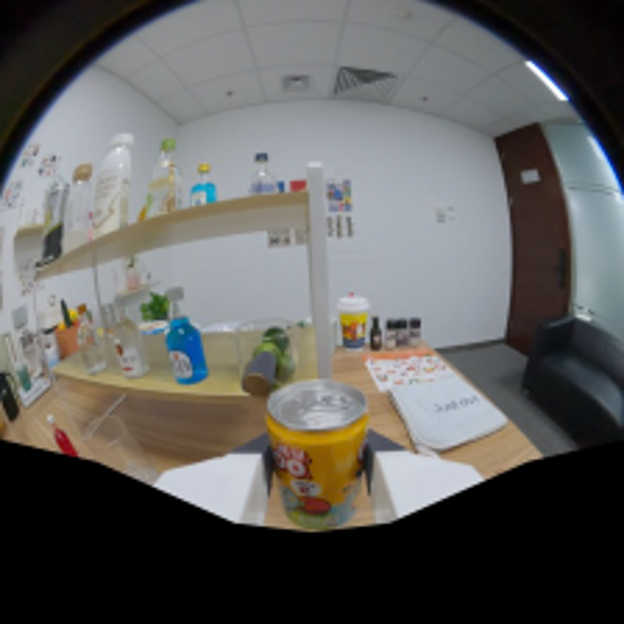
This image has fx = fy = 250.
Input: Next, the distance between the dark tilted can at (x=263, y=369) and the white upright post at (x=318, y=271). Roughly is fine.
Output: ~0.08 m
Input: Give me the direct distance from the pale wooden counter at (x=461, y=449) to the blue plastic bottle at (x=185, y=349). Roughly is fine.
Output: ~0.40 m
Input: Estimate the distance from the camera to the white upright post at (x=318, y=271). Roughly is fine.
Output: ~0.18 m
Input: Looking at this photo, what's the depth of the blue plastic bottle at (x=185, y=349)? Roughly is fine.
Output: ~0.21 m
